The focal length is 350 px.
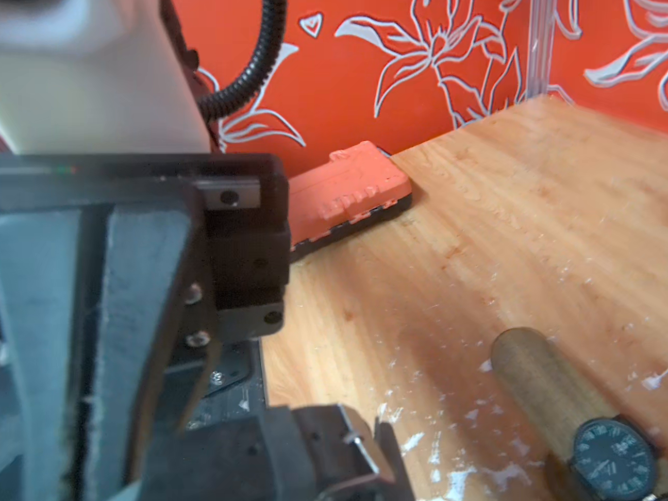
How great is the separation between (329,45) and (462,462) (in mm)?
600

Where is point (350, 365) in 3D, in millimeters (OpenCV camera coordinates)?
(18, 112, 362)

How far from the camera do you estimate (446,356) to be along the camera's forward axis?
33.7cm

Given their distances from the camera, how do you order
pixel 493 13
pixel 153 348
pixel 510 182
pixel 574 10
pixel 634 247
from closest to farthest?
pixel 153 348
pixel 634 247
pixel 510 182
pixel 574 10
pixel 493 13

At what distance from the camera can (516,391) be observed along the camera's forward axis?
0.869 feet

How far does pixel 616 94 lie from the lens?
55.5cm

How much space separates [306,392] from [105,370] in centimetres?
30.3

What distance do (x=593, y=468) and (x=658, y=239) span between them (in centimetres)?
29.4

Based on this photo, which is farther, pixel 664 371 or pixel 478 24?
pixel 478 24

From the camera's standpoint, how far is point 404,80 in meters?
0.660

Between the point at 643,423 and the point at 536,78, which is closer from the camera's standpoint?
the point at 643,423

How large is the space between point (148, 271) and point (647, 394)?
36.1cm

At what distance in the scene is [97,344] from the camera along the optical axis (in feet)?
0.243

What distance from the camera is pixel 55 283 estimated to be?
7.3 centimetres

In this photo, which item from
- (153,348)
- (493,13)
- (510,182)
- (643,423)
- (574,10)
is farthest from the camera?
(493,13)

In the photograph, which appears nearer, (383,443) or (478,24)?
(383,443)

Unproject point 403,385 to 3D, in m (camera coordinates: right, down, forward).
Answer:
(0.068, 0.121, 0.329)

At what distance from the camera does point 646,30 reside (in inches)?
18.78

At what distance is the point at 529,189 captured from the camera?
1.577ft

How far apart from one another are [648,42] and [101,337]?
29.14 inches

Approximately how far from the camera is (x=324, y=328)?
0.407 m

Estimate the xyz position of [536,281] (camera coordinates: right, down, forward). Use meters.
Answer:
(0.226, 0.032, 0.363)
